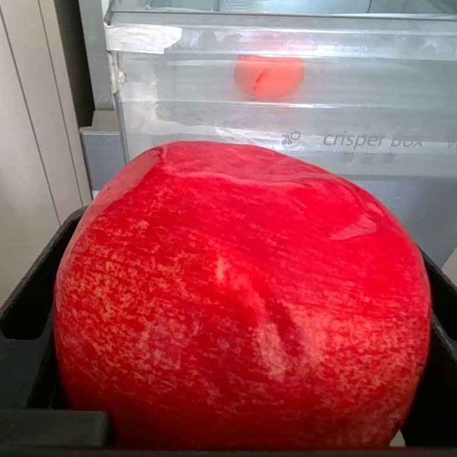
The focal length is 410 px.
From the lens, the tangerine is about 32.6 cm away.
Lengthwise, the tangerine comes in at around 5.4 cm.
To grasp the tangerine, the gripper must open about 3.3 cm.
